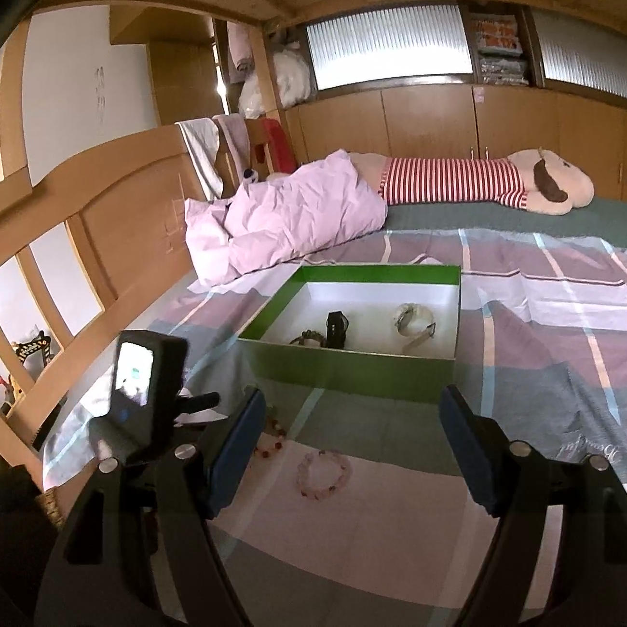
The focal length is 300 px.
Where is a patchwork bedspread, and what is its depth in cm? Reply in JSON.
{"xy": [582, 349], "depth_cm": 32.5}
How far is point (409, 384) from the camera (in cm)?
31.3
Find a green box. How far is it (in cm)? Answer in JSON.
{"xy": [362, 293], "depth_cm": 49.9}
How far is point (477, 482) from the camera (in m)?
0.074
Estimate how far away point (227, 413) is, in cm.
35.0
